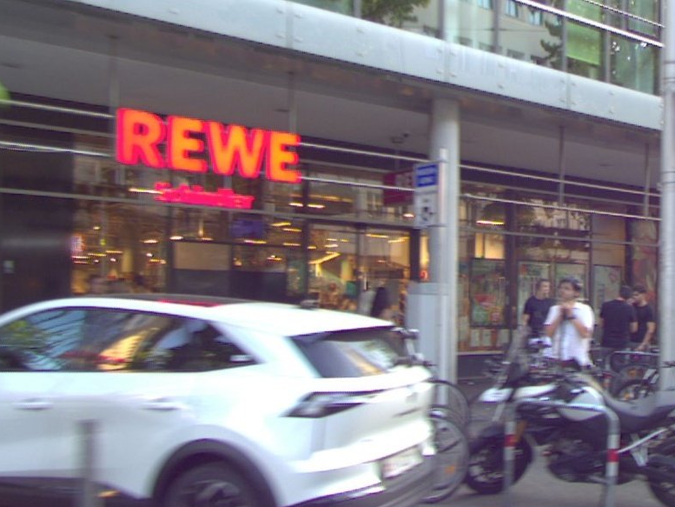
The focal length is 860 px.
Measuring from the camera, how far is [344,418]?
4.91 metres

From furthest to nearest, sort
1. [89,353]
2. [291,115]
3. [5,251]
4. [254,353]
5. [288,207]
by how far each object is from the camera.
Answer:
[288,207] > [291,115] > [5,251] > [89,353] > [254,353]

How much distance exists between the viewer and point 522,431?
6.74 meters

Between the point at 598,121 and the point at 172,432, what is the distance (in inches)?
362

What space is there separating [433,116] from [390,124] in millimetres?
1543

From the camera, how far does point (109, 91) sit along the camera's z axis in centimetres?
1166

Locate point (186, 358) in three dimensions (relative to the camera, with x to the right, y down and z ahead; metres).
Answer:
(-0.87, 0.61, 5.33)

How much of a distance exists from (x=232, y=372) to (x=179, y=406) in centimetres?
35

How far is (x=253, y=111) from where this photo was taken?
1244 centimetres

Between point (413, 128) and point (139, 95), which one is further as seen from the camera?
point (413, 128)

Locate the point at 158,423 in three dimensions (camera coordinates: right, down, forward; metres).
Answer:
(-1.01, 0.96, 5.23)

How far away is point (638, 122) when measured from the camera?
41.6 ft

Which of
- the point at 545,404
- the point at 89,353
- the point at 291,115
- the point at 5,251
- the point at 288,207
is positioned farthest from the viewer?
the point at 288,207

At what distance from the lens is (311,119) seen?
42.0ft

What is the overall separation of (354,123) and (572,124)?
10.9 ft

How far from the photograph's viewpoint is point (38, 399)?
5.64 m

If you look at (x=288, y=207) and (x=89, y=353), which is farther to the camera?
(x=288, y=207)

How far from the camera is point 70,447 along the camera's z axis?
551 centimetres

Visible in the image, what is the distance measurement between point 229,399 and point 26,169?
773 cm

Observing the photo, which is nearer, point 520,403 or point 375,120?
point 520,403

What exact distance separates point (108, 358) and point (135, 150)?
413 centimetres

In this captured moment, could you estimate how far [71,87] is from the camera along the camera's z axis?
37.7ft

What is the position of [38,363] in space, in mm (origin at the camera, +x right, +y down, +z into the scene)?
(-1856, 685, 5858)
